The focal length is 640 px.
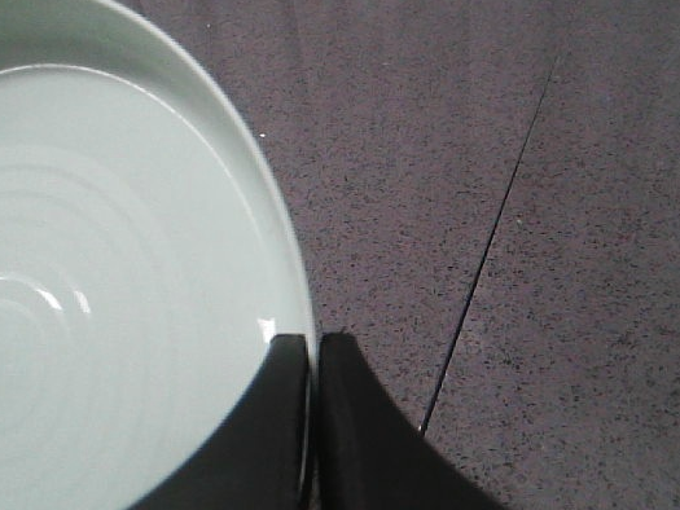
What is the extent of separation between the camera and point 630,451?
1.021 feet

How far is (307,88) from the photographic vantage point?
605 mm

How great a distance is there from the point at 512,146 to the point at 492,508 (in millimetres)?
462

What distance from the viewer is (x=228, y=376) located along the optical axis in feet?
0.457

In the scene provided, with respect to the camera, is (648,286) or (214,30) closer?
(648,286)

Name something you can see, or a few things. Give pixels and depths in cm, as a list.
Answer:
- plate [58,294]: 15.1 cm

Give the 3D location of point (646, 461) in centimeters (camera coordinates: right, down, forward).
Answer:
(14.0, 9.4, 30.7)

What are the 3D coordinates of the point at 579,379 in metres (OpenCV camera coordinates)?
(0.123, 0.064, 0.341)

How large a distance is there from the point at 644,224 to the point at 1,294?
38.8 centimetres

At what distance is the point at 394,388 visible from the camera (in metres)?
0.348

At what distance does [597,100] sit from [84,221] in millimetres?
495

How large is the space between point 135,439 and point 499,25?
2.100ft

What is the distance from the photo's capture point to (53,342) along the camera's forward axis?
15.0 cm

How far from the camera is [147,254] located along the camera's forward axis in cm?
14.8

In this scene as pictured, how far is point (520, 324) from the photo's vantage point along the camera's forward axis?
37.1 centimetres

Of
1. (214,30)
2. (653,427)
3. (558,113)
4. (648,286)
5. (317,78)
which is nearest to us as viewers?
(653,427)

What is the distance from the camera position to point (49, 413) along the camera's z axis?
0.484 feet

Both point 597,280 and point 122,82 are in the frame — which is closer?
point 122,82
